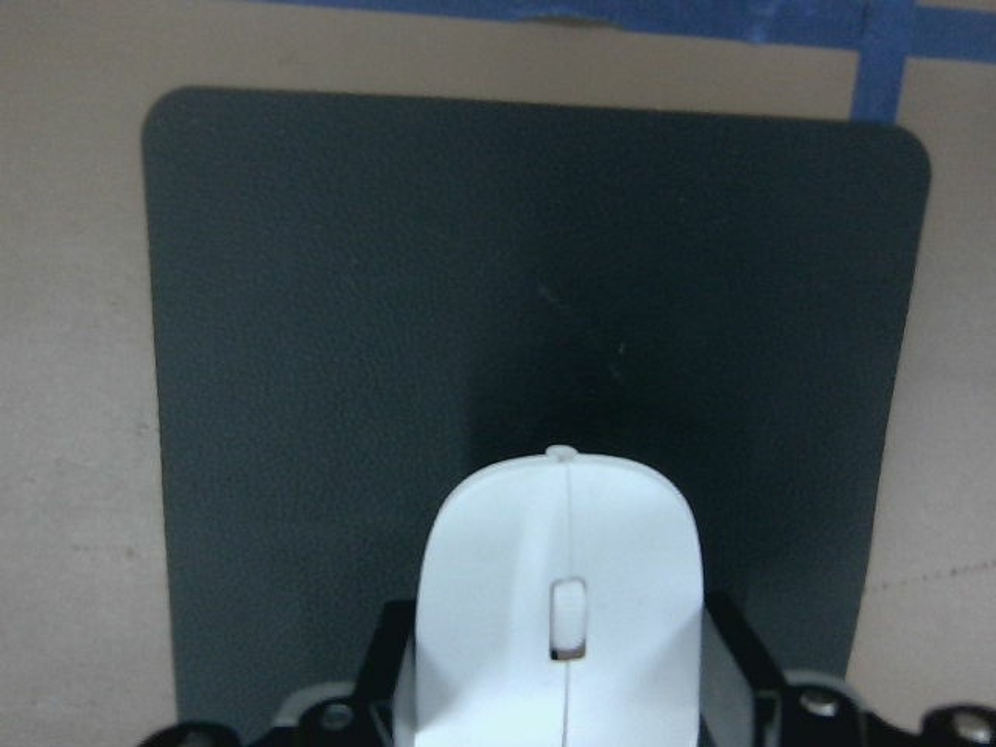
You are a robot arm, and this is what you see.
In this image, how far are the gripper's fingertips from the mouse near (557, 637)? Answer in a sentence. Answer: The mouse near (557, 637) is 0.025 m away.
